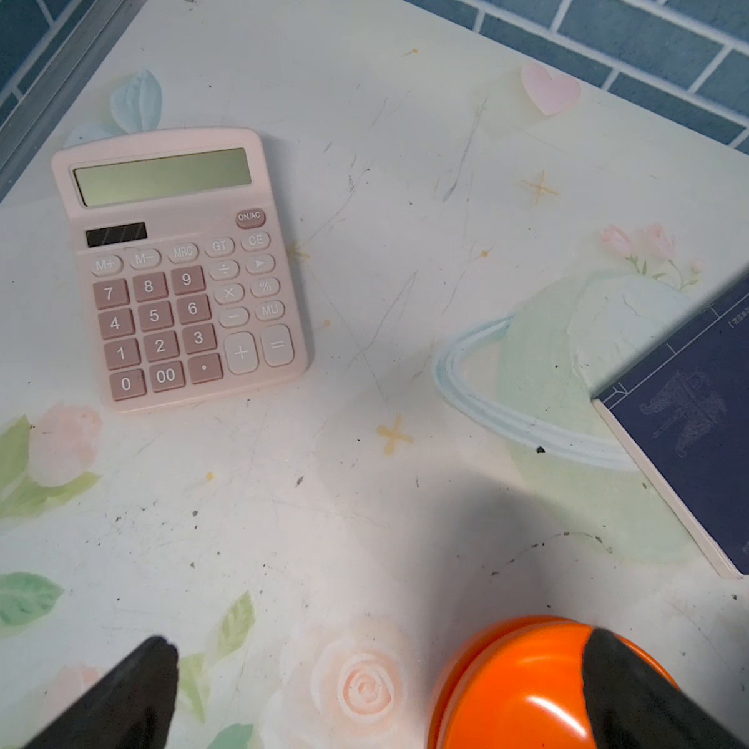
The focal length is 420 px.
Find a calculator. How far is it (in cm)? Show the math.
Position in the image: (167, 196)
Edge pixels: (153, 131), (208, 398)
Span in pixels = √((208 − 153)² + (398 − 131)²) = 273 px
Physical span ≈ 15.1 cm
Depth = focal length × physical span ÷ span in pixels = 420 × 15.1 ÷ 273 = 23.2 cm
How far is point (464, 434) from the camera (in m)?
0.265
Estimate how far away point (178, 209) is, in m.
0.250
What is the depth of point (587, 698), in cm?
9.0
